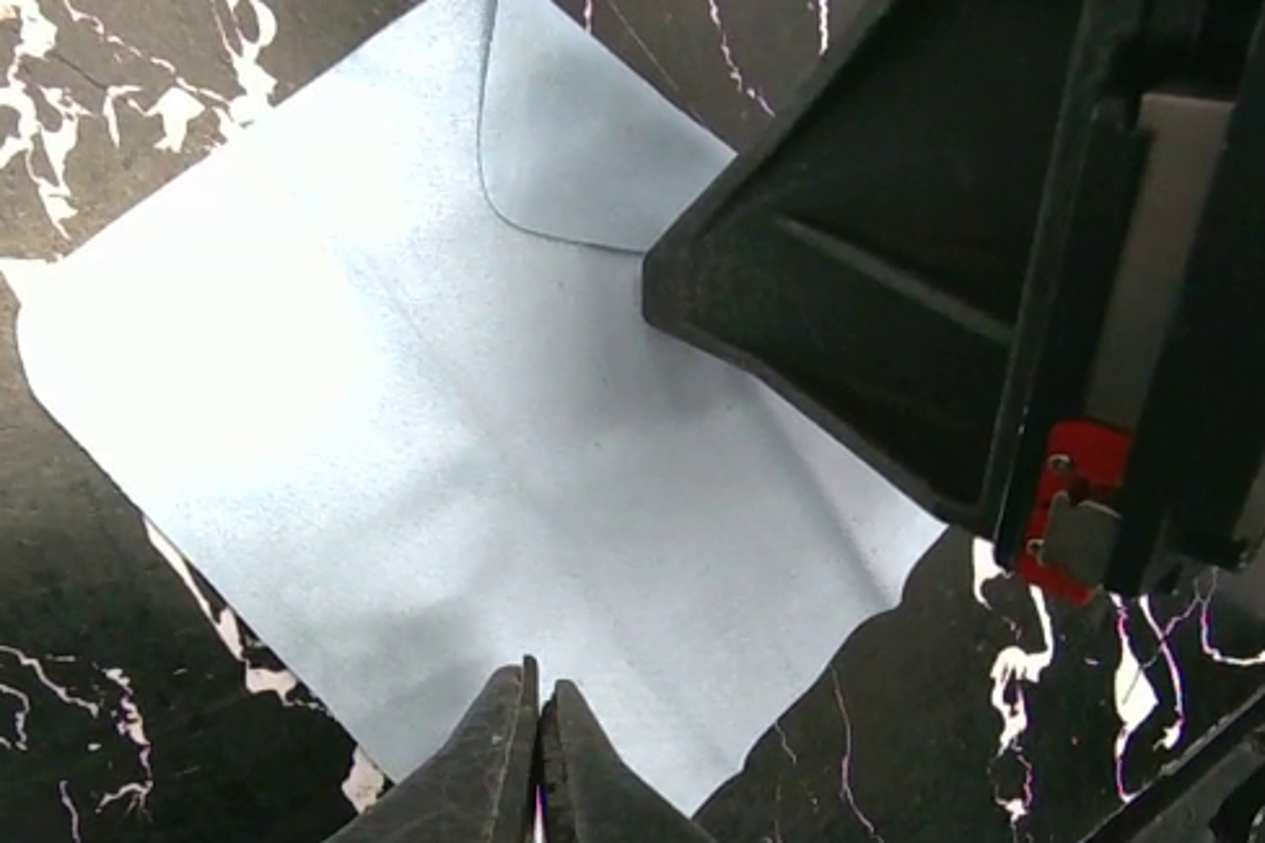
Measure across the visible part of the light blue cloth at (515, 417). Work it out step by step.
True size ≈ 13.6 cm
Opposite edges: (248, 130), (784, 707)
Apparent size = √((784 − 248)² + (707 − 130)²) = 788 px
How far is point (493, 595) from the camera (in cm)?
16.8
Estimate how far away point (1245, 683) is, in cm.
26.4
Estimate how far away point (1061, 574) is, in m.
0.104
